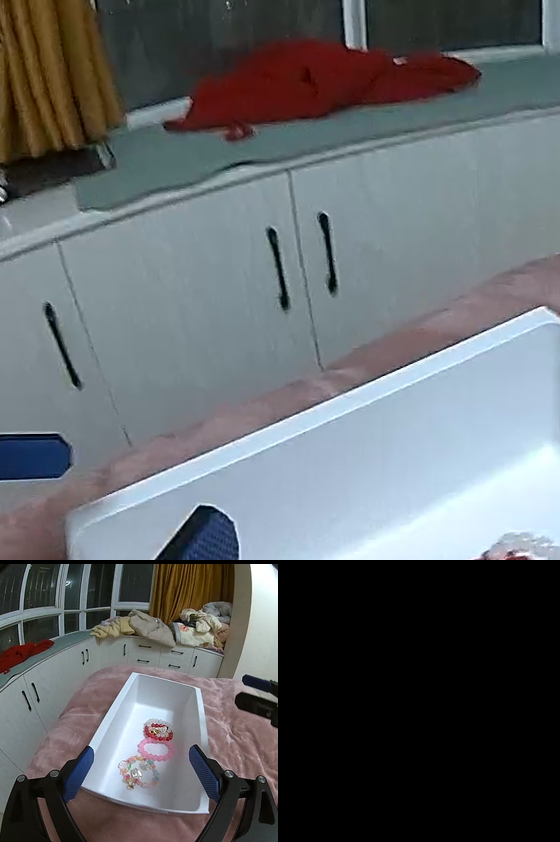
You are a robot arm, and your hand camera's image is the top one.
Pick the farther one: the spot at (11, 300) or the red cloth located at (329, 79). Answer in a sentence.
The red cloth located at (329, 79) is further away.
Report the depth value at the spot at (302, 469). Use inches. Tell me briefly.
Close to 12.2 in.
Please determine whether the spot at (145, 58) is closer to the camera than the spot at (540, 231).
No.
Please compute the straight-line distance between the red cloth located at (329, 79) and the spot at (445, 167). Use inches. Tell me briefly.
Straight line: 11.4 in.
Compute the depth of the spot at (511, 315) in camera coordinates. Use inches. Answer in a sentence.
I'd say 19.2 in.
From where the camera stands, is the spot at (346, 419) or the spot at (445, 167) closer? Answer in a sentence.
The spot at (346, 419) sits closer.
